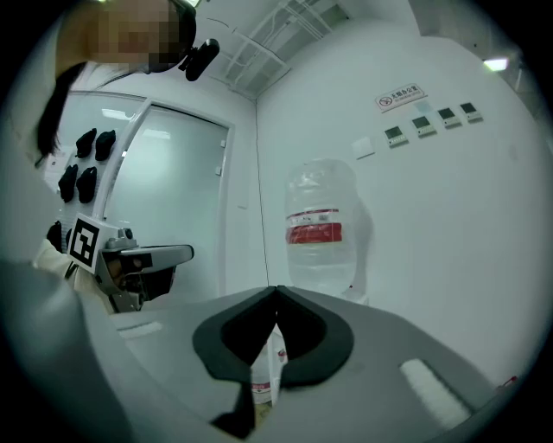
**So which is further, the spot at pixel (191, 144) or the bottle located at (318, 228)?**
the spot at pixel (191, 144)

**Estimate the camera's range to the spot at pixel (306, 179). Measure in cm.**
around 42.3 cm

